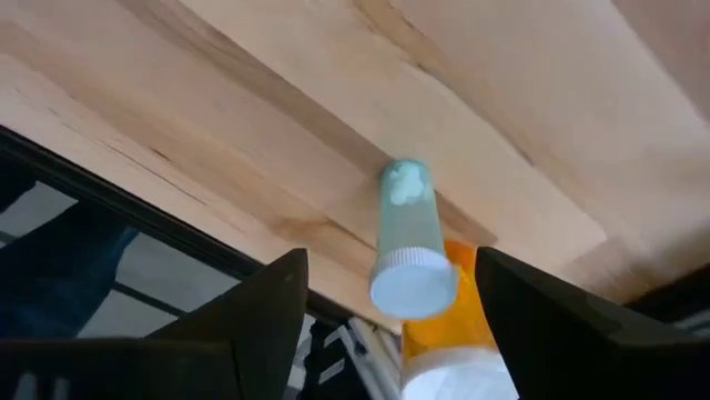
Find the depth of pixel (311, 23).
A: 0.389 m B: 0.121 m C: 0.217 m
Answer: B
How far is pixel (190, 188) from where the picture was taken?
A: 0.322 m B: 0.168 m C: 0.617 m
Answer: B
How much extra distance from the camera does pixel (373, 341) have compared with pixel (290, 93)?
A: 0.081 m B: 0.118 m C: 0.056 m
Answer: A
